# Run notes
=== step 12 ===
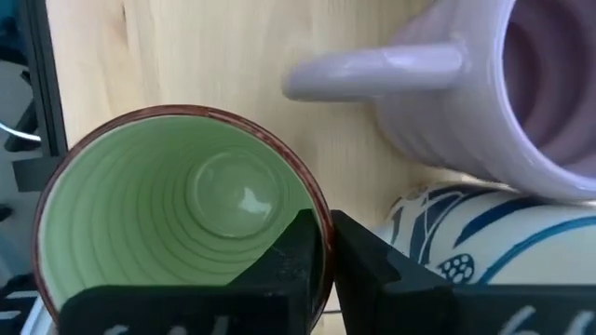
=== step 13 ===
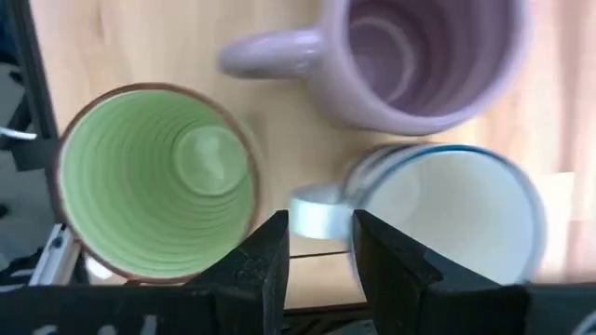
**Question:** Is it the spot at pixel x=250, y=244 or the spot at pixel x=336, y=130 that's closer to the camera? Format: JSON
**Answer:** {"value": "spot at pixel x=250, y=244"}

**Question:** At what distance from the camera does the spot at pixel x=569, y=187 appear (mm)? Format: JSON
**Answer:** {"value_mm": 281}

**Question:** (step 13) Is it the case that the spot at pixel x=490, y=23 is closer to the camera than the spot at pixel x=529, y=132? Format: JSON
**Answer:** {"value": true}

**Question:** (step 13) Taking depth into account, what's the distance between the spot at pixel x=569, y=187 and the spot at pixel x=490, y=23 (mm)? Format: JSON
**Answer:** {"value_mm": 248}

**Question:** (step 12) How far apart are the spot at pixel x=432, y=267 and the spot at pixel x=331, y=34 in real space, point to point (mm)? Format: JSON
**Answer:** {"value_mm": 137}

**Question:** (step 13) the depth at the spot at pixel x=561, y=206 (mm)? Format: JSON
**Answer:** {"value_mm": 284}

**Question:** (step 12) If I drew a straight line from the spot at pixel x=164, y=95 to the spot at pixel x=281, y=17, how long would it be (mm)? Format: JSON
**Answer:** {"value_mm": 83}

